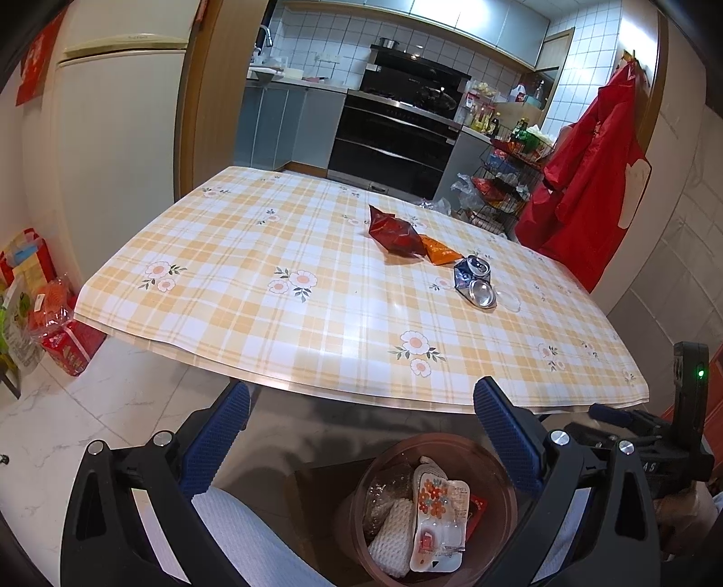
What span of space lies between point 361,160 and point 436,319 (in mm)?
1998

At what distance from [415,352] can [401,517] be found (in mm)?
250

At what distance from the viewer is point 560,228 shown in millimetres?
794

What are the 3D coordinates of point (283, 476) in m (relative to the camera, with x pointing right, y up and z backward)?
(-0.190, -0.439, -0.571)

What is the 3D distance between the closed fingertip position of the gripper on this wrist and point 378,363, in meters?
0.179

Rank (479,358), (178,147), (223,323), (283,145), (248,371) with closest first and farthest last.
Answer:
(248,371)
(223,323)
(479,358)
(178,147)
(283,145)

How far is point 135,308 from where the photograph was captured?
0.254 meters

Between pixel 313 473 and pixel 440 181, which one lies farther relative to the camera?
pixel 440 181

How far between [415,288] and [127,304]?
16.24 inches

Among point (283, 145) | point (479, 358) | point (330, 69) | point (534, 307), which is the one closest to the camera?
point (479, 358)

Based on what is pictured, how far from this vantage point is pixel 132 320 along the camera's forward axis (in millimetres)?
242

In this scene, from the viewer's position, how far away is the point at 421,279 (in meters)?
0.455

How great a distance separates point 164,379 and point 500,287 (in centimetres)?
91.1

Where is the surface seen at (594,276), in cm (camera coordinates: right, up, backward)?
(84.6, 8.4, -73.1)

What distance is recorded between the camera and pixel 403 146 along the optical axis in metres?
1.895

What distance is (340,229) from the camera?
0.509 metres

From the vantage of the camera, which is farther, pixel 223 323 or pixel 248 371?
pixel 223 323

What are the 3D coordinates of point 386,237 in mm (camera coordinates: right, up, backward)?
(48, 111, -489)

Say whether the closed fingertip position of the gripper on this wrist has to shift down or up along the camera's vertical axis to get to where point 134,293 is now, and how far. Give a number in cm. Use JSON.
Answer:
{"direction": "up", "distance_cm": 4.3}

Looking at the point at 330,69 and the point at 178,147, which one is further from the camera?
the point at 330,69

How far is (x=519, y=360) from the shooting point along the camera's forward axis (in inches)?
14.58

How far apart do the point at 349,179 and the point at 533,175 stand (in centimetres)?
141.4

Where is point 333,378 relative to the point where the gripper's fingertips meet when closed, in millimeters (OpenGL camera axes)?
(-26, -45, -145)

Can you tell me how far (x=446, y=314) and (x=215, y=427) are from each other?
1.213 ft

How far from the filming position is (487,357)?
35.6cm

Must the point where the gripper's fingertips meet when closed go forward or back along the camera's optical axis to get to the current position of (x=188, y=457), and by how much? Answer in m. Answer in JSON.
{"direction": "back", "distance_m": 0.071}

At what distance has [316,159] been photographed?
2.053 meters
